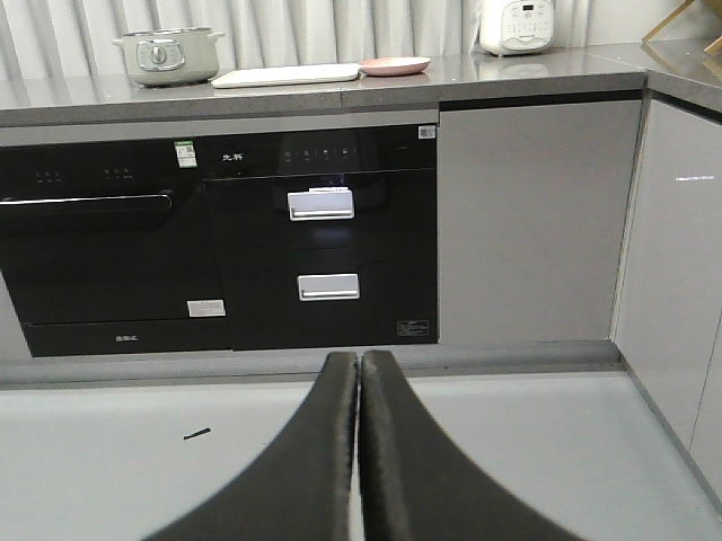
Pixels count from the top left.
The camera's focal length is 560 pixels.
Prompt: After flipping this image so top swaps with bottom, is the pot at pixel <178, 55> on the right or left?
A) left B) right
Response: A

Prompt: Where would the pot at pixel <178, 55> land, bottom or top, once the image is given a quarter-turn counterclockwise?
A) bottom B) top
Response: A

